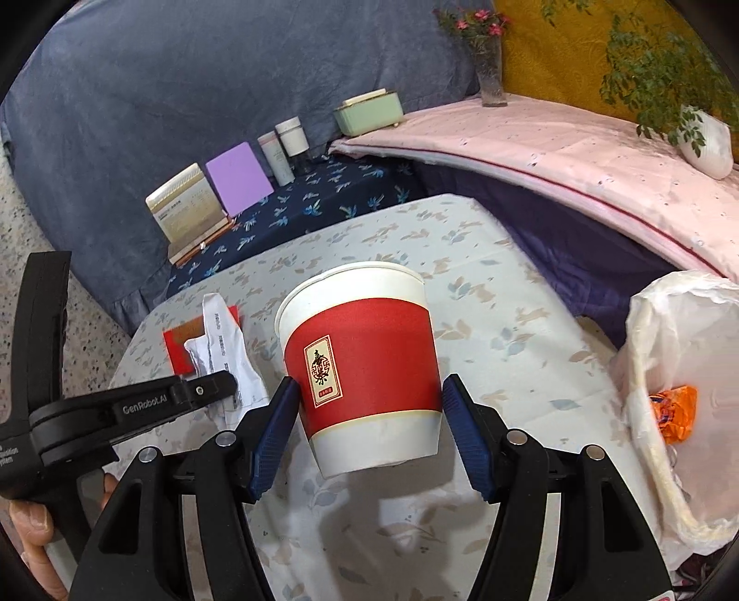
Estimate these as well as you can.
**How far is the red-and-white paper cup at [364, 370] from where the picture was taken (millimeters)? Leave out the unit.**
108

**Depth to point [584, 199], please. Give it in millimeters. Leave out the unit.**
256

**Is distance camera to point [272, 429] smaller than 50 mm? Write 1 for yes and 0 for no.**
0

**Calculate the distance from point [406, 324] to the red-and-white paper cup at [364, 370]. Give it in millimeters. Leave out the unit.**
26

**What's farther from the viewpoint: point [396, 319] or point [535, 415]?**
point [535, 415]

**Which object, point [216, 111] or point [406, 324], has more distance to the camera?**
point [216, 111]

